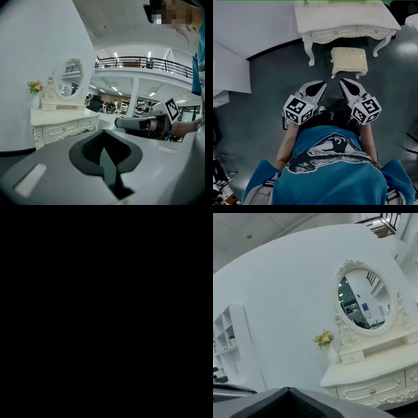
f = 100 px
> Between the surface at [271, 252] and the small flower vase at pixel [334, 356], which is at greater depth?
The surface at [271, 252].
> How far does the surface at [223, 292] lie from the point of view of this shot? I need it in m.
1.54 m.
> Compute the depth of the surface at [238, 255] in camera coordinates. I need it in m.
3.68 m.
